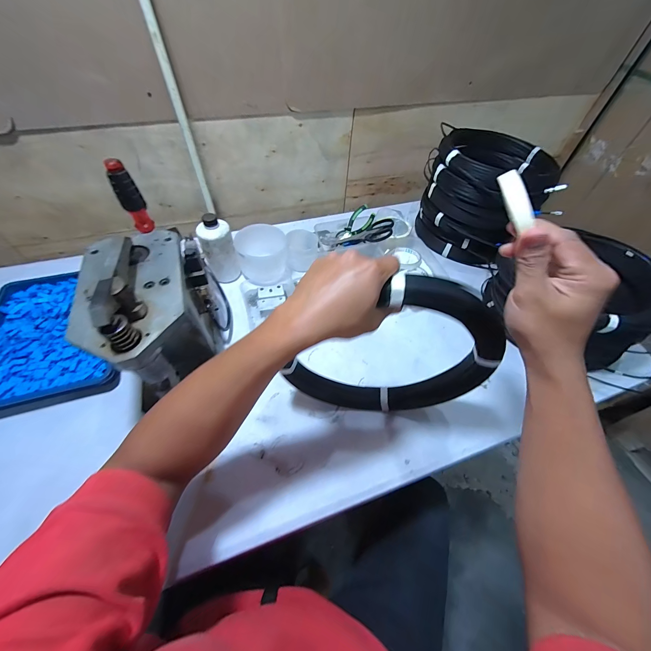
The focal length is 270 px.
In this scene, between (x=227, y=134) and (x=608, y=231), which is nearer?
(x=227, y=134)

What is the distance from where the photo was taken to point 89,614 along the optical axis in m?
0.180

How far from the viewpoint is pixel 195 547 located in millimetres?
379

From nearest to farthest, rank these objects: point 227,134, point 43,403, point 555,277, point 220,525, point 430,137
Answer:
1. point 555,277
2. point 220,525
3. point 43,403
4. point 227,134
5. point 430,137

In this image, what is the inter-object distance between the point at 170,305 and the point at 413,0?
2.964 feet

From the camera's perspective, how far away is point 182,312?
36.0 cm

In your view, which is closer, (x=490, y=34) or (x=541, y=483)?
(x=541, y=483)

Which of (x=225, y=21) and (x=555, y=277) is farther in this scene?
(x=225, y=21)

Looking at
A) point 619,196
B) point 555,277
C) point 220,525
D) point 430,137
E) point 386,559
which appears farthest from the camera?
point 619,196

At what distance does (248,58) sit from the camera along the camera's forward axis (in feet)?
2.042

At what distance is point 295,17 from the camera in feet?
1.972

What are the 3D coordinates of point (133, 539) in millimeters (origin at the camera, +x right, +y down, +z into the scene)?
(-156, 174, 223)

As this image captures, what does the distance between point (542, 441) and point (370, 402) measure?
0.277m

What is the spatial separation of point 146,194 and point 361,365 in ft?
2.463

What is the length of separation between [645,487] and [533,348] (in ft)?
4.898

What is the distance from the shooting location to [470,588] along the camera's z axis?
2.777 feet

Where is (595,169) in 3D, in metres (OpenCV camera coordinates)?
(1.032, -0.595, 1.052)

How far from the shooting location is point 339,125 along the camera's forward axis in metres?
0.808

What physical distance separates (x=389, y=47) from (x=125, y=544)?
1068 mm

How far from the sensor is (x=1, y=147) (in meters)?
0.602

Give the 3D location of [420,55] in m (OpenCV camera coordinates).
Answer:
(0.257, -0.733, 0.747)

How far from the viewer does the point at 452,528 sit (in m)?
0.953

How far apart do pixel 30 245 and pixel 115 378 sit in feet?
1.839
